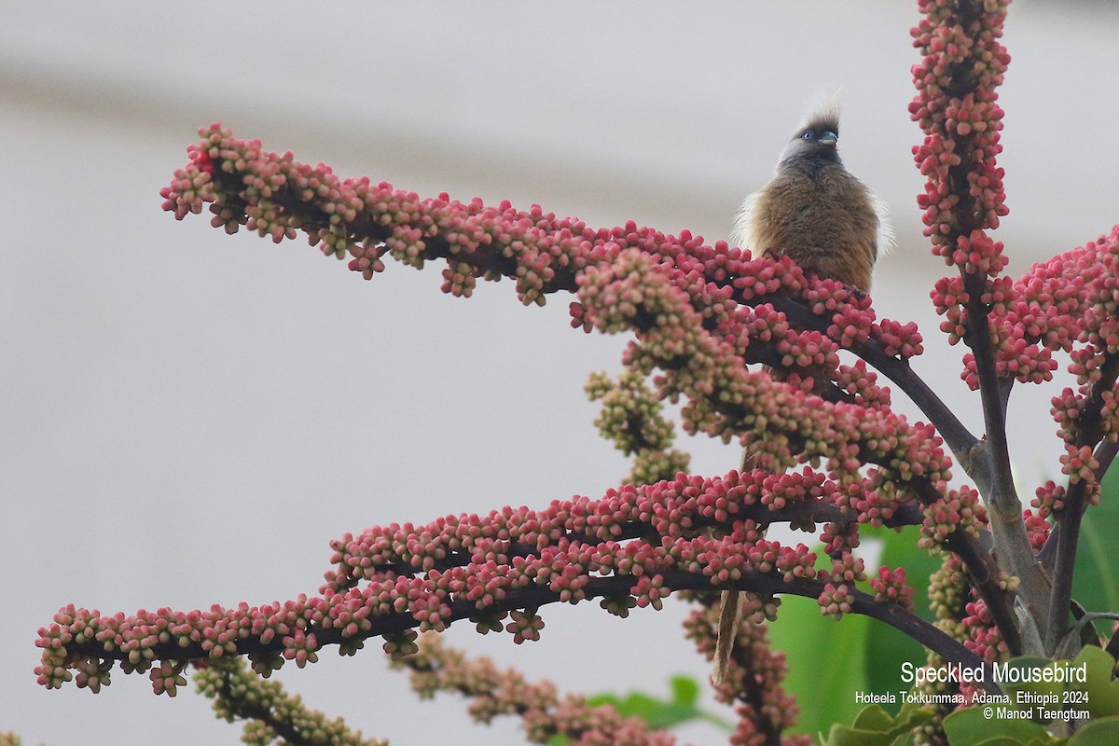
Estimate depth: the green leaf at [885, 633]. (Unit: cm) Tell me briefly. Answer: 111.4 cm from the camera.
